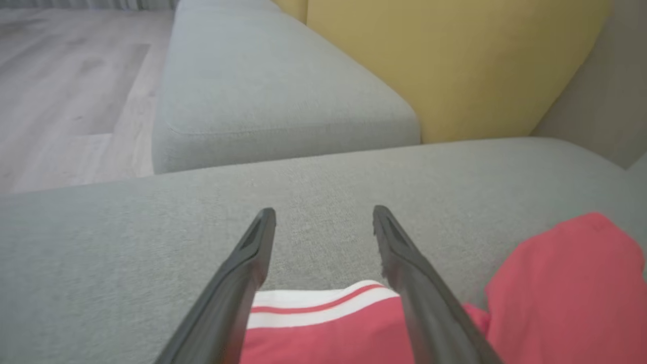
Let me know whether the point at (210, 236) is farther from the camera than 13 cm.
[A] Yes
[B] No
[A]
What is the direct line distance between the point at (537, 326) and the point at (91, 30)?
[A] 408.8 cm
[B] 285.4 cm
[B]
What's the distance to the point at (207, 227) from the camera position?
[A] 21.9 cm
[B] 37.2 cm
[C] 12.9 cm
[A]
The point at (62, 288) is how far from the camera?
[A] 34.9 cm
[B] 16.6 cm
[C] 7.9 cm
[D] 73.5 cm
[B]
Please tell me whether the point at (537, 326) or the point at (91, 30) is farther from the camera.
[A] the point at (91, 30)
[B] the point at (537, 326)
[A]
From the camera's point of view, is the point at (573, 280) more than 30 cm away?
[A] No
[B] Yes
[A]
